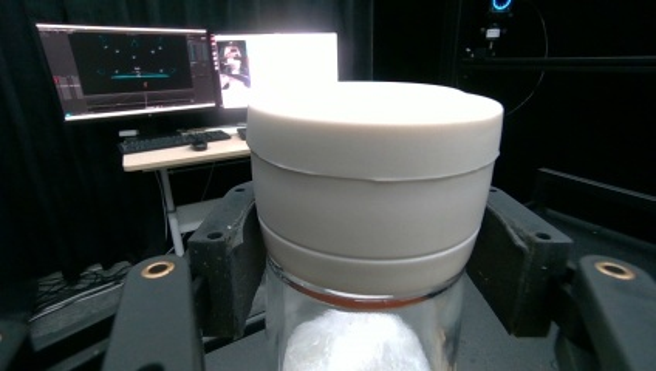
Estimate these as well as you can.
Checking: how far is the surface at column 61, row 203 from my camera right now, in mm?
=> Roughly 1542 mm.
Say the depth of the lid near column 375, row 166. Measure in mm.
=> Roughly 54 mm.
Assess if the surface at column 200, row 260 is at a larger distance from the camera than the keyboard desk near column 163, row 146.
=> Nope.
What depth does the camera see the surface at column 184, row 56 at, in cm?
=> Roughly 145.7 cm.
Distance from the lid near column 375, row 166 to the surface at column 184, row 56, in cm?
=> Roughly 163.9 cm.
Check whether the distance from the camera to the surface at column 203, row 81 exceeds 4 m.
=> Nope.
